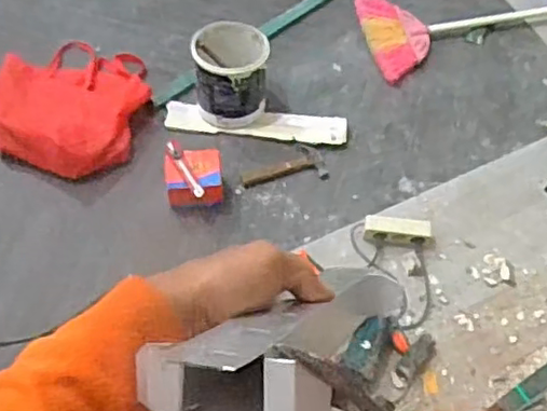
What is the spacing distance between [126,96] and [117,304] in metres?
1.344

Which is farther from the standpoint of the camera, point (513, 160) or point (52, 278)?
point (513, 160)

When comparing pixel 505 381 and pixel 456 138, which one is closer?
pixel 505 381

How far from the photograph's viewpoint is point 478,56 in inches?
72.37

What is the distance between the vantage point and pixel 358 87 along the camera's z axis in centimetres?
180.9

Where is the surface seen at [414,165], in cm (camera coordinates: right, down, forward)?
(35.5, -10.0, 169.0)

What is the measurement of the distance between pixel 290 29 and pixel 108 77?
50.9 centimetres

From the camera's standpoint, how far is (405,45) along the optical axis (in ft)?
5.956

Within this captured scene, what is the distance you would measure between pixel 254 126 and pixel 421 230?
0.492 m

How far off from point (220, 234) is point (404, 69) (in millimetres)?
684

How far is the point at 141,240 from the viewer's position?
1556mm

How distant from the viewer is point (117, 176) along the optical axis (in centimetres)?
164.0

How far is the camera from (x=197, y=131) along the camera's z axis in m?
1.688

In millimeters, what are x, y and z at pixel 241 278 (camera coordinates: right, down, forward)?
(-17, 39, 361)

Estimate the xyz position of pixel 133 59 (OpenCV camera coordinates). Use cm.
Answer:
(-36.8, -38.2, 178.0)

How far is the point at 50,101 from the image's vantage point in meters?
1.653

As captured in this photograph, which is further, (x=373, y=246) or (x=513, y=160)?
(x=513, y=160)

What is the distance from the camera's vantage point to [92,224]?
5.206 ft

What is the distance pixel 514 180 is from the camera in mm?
1686

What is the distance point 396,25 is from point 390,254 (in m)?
0.677

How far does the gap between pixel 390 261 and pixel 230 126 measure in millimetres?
515
